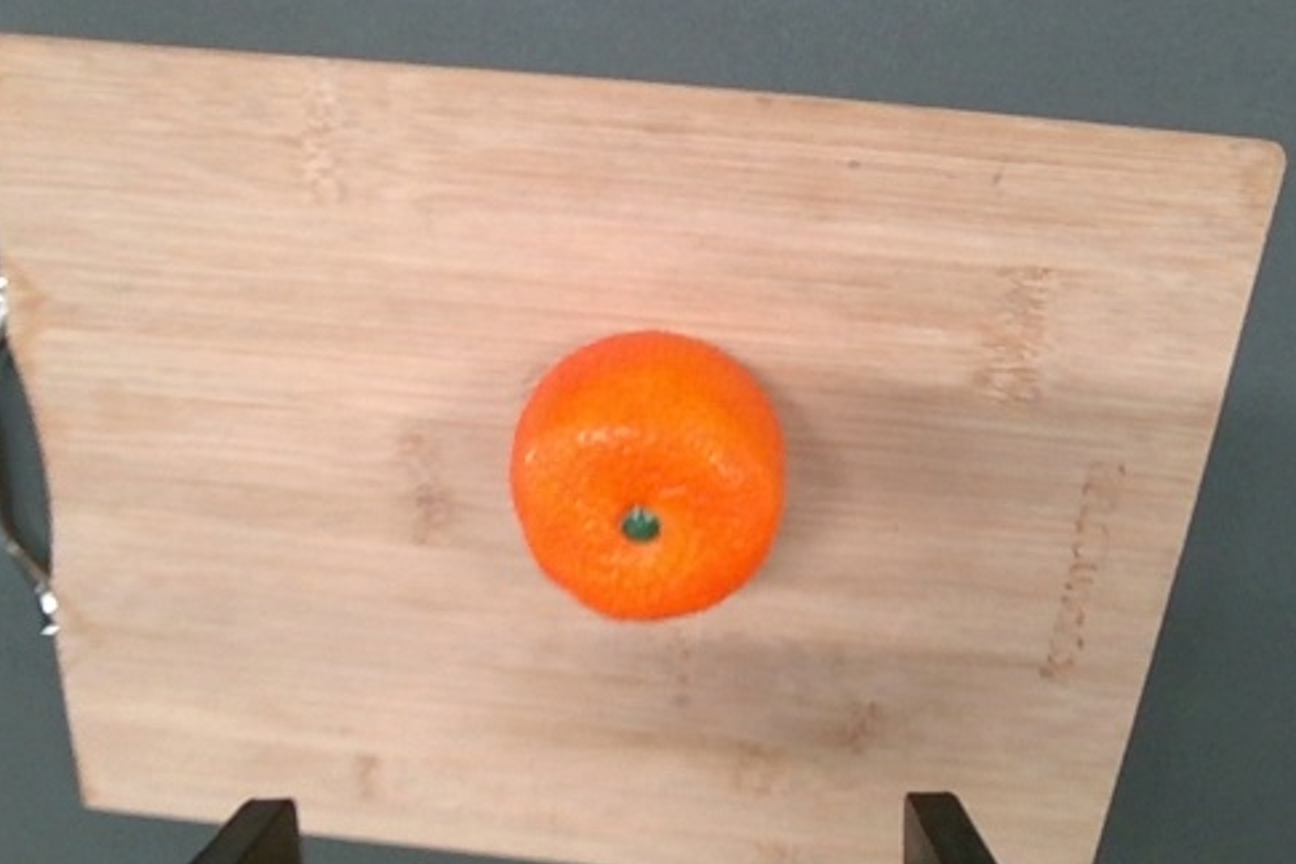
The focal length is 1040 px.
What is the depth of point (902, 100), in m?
0.261
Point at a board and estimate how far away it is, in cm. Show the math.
Pixel: (300, 276)
Edges: (39, 421), (1184, 527)
Span in the image = sqrt((1184 - 39)**2 + (527 - 421)**2) = 1150 px
Actual span ~ 32.3 cm
Distance from the camera = focal length * actual span / span in the image = 1040 * 32.3 / 1150 = 29.2 cm
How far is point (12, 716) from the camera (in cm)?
34.4
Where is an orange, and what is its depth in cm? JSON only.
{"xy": [649, 441], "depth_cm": 22.9}
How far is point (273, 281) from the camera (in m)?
0.275
